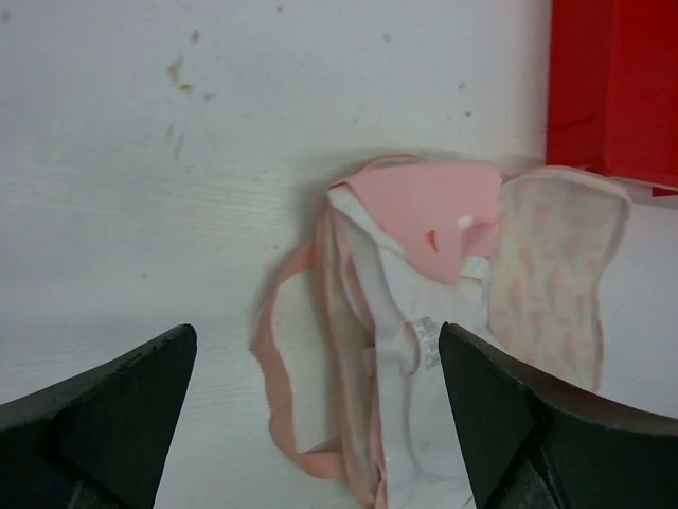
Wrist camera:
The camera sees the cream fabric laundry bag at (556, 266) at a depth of forty-seven centimetres.
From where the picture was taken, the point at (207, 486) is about thirty centimetres away.
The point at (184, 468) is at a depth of twenty-nine centimetres.
